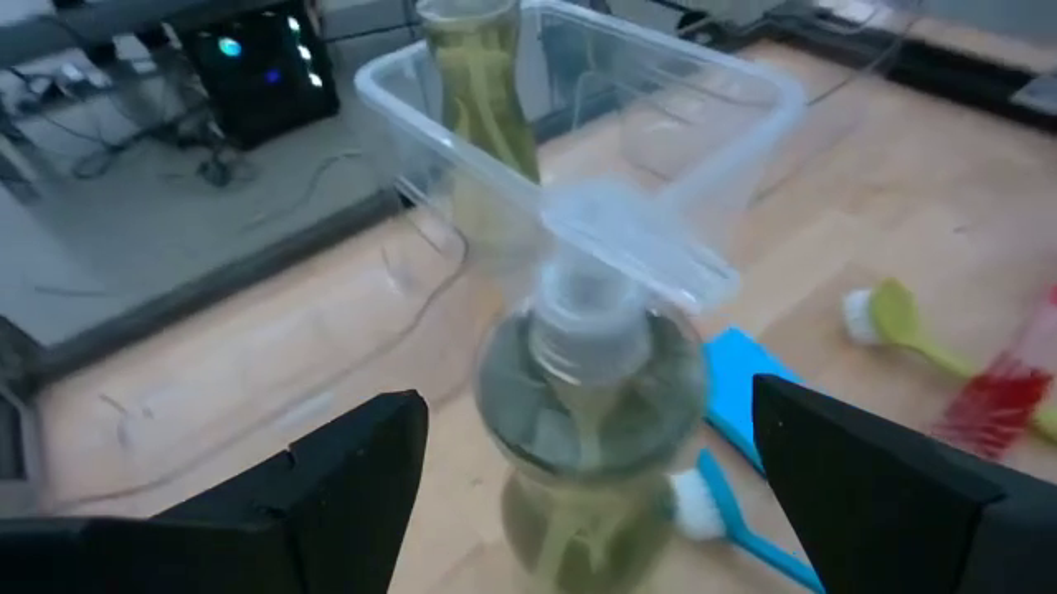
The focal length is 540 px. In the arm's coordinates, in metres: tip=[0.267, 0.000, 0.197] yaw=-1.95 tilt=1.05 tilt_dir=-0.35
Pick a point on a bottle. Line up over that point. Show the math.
Bottle: pixel (592, 386)
Where the gripper would land: (580, 456)
Error right in the picture ≈ 0.003 m
Error up in the picture ≈ 0.013 m
Picture right, in the arm's axes = (cos(yaw), sin(yaw)) = (cos(-1.95), sin(-1.95)) = (-0.370, -0.929)
Picture up, in the arm's axes = (-sin(yaw), cos(yaw)) = (0.929, -0.370)
Move = error right × picture right + error up × picture up = 0.003 × (-0.370, -0.929) + 0.013 × (0.929, -0.370) = (0.011, -0.008) m
New position = tip + move = (0.267, 0.000) + (0.011, -0.008) = (0.278, -0.008) m
Length of the move = √(0.011² + (-0.008)²) = 0.014 m
Lined up to begin with (within 0.02 m)? 0.014 < 0.02, so yes
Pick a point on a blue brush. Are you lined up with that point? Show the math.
Blue brush: pixel (710, 518)
Where the gripper would land: (580, 456)
Error right in the picture ≈ 0.073 m
Error up in the picture ≈ 0.036 m (measured parallel to the ground, though from here the point appears below the landing spot)
Picture right, in the arm's axes = (cos(yaw), sin(yaw)) = (cos(-1.95), sin(-1.95)) = (-0.370, -0.929)
Picture up, in the arm's axes = (-sin(yaw), cos(yaw)) = (0.929, -0.370)
Move = error right × picture right + error up × picture up = 0.073 × (-0.370, -0.929) + 0.036 × (0.929, -0.370) = (0.006, -0.081) m
New position = tip + move = (0.267, 0.000) + (0.006, -0.081) = (0.273, -0.081) m
Length of the move = √(0.006² + (-0.081)²) = 0.081 m
Lined up (within 0.02 m)? 0.081 ≥ 0.02, so no
